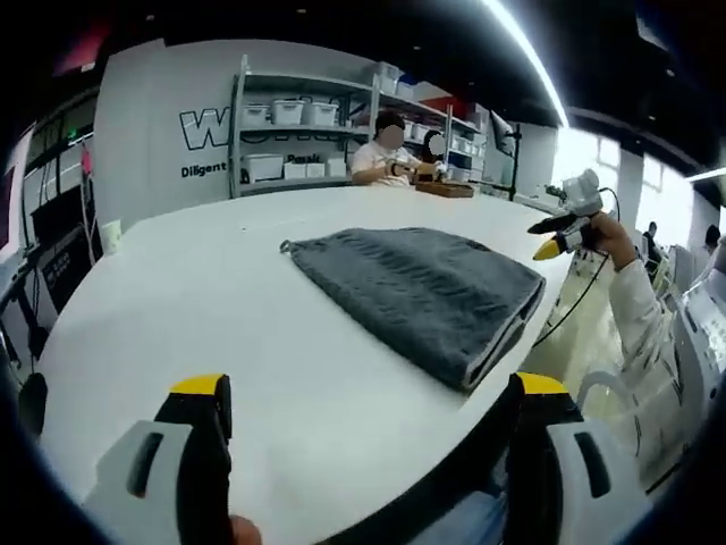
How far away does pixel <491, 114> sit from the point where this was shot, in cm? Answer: 152.4cm.
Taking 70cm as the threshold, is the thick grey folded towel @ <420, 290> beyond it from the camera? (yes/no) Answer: No.
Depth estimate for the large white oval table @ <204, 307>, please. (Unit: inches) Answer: 9.9in.
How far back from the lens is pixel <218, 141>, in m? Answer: 1.947m.
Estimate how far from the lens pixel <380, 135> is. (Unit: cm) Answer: 160.9cm.
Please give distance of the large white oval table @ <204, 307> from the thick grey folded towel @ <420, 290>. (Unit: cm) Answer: 28.1cm.
